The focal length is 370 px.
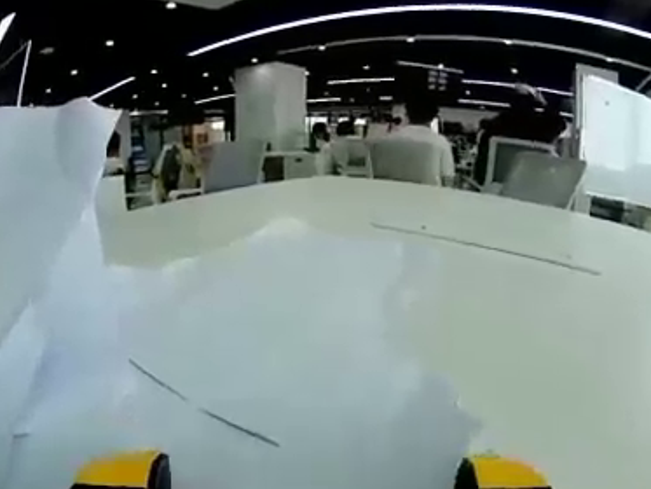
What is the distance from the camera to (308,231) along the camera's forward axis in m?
0.453

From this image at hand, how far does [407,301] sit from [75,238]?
0.237m

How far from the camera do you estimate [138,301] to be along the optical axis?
250mm

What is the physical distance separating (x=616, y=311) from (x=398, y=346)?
8.63 inches

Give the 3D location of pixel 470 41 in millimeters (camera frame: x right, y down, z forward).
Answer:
(2110, -3050, 4518)

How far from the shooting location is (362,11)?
3.749 meters

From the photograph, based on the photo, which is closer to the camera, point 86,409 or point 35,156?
point 86,409

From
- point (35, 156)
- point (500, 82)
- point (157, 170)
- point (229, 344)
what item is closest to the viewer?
point (229, 344)

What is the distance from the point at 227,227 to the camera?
1.580 ft

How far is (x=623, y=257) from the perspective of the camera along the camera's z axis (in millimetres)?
417

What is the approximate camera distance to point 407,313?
0.786ft

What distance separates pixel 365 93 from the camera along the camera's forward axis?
18.428 feet

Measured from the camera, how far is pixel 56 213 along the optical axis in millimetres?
206

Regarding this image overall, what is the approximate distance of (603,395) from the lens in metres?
0.145

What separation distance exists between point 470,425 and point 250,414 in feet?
0.312

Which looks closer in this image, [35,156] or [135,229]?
[35,156]

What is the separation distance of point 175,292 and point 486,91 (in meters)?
6.338

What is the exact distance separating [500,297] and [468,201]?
54.9cm

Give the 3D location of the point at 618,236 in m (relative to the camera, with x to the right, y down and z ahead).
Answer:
(0.584, -0.040, 0.564)

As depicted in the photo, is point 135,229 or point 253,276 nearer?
point 253,276

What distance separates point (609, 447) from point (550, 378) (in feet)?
0.193

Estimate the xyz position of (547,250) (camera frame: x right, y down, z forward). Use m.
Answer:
(0.287, -0.001, 0.417)

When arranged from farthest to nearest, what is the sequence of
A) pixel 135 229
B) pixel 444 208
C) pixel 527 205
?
pixel 527 205, pixel 444 208, pixel 135 229
